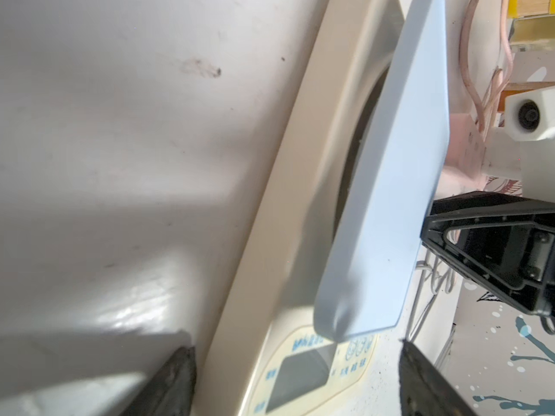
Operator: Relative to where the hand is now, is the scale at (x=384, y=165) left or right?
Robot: Right for the scale at (x=384, y=165).
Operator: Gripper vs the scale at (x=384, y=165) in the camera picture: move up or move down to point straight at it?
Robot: Up, toward the scale at (x=384, y=165).
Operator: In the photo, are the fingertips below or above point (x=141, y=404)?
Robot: In the photo, the fingertips are above point (x=141, y=404).
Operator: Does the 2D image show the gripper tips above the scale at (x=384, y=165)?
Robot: No.
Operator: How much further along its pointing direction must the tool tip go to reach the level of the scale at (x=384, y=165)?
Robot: 25 mm in the pointing direction.
